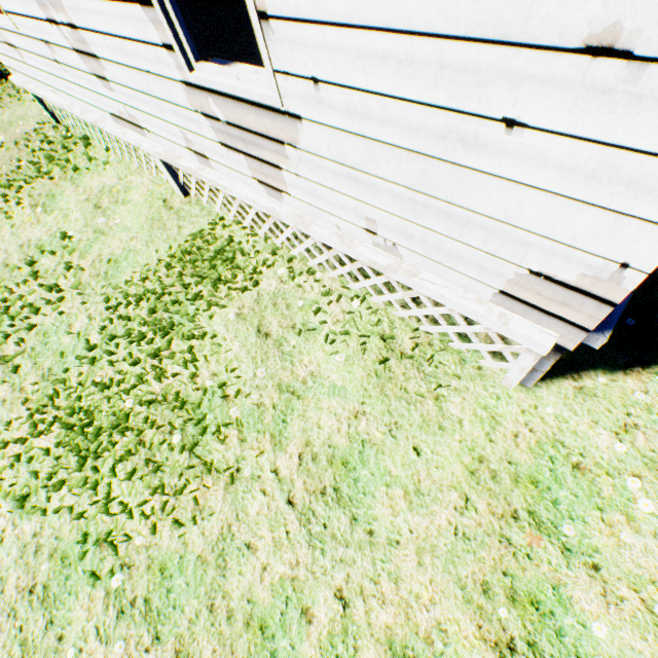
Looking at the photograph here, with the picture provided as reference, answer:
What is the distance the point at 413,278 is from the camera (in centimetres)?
232

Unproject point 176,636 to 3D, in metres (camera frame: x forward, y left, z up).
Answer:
(2.36, 1.09, -2.21)

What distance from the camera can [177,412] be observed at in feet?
10.3

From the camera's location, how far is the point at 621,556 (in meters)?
2.04

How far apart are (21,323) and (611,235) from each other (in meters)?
5.79

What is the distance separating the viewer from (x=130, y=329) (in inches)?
145

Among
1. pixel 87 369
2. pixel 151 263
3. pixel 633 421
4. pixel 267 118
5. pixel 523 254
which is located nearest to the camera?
pixel 523 254

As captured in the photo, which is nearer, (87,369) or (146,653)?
(146,653)

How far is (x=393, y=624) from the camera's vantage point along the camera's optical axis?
86.1 inches

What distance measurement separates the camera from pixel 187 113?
294cm

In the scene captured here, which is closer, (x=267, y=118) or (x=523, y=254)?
(x=523, y=254)

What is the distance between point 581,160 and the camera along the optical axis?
4.01 ft

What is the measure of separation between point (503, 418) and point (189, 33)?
147 inches

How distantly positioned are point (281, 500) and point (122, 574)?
134cm

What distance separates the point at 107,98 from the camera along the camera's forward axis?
398 cm

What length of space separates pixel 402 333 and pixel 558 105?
2207 mm

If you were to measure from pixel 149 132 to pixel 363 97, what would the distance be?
3.41m

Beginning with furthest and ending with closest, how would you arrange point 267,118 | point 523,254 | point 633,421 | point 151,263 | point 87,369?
point 151,263 > point 87,369 > point 633,421 > point 267,118 > point 523,254

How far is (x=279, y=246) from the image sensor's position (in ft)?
13.3

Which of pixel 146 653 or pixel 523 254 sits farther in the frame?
pixel 146 653

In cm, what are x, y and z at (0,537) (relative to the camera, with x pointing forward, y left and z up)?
(283, 283, -179)

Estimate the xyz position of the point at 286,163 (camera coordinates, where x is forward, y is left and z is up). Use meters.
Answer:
(2.50, 0.32, 1.25)

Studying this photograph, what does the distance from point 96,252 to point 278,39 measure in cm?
422
